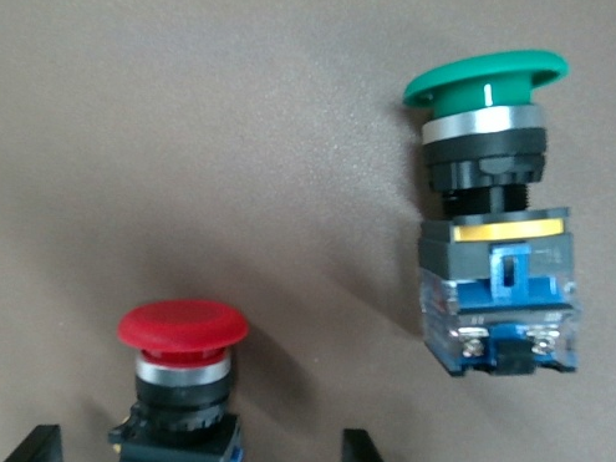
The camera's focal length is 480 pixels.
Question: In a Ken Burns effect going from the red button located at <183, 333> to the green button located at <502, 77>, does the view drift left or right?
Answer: right

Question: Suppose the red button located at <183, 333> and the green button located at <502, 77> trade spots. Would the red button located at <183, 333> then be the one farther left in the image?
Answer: no

